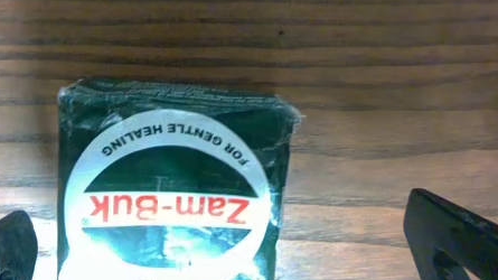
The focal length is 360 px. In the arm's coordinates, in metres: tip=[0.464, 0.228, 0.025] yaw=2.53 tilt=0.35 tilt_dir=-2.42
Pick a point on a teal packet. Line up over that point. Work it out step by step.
Teal packet: pixel (175, 148)
Where the gripper would land: (206, 227)
Offset right in the picture ~ -0.008 m
Offset up in the picture ~ 0.022 m
Picture right, in the arm's axes = (cos(yaw), sin(yaw)) = (cos(2.53), sin(2.53)) = (-0.819, 0.574)
Picture up, in the arm's axes = (-sin(yaw), cos(yaw)) = (-0.574, -0.819)
Move = offset right * picture right + offset up * picture up = -0.008 * (-0.819, 0.574) + 0.022 * (-0.574, -0.819) = (-0.006, -0.023) m
New position = tip + move = (0.464, 0.228) + (-0.006, -0.023) = (0.458, 0.205) m
Distance to move = sqrt((-0.006)**2 + (-0.023)**2) = 0.024 m
Already lined up (within 0.02 m)? 0.024 >= 0.02, so no
